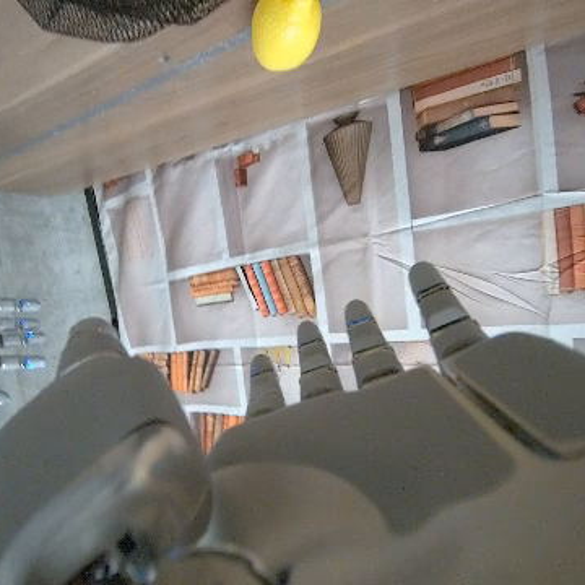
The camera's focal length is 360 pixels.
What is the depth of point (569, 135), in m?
0.46
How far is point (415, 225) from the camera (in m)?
0.55
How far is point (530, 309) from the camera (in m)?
0.49
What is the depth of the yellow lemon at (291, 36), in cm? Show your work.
Physical size ≈ 5.9 cm
Edges: (252, 36), (319, 36)
Size in the image = 319 - 252 = 67 px
Depth = focal length · physical size / size in the image = 360 · 5.9 / 67 = 31.7 cm
